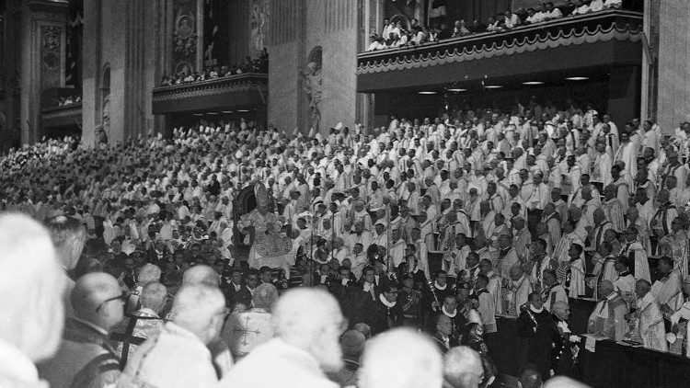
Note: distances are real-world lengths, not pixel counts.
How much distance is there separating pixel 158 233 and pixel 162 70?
19202 mm

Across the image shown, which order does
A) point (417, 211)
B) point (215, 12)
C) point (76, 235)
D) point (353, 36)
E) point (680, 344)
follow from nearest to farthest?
point (76, 235)
point (680, 344)
point (417, 211)
point (353, 36)
point (215, 12)

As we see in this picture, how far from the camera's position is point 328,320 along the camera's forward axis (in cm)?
353

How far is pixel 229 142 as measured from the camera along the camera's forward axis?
2880 centimetres

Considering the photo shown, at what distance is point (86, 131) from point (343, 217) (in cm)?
2620

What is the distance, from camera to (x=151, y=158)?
31.3 meters

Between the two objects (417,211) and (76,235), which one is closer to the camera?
(76,235)

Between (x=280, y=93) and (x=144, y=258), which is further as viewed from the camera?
(x=280, y=93)

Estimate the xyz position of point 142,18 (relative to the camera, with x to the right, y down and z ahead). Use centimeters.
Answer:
(-794, -686, 3878)

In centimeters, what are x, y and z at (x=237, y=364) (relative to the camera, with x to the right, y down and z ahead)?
(-36, 58, 337)

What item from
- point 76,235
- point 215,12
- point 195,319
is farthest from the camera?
point 215,12

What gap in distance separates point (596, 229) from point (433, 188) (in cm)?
474

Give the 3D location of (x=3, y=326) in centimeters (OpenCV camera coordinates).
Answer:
(-93, 36, 268)

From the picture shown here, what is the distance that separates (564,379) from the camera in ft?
11.2

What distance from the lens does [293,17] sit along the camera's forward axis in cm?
3002

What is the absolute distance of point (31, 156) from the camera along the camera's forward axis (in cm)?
4219

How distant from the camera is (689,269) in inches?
529

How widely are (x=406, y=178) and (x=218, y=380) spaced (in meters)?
15.8

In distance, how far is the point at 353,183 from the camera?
2084cm

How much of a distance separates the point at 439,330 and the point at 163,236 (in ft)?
37.2

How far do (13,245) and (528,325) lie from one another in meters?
8.95

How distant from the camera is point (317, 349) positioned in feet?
11.5

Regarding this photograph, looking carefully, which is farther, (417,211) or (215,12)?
(215,12)
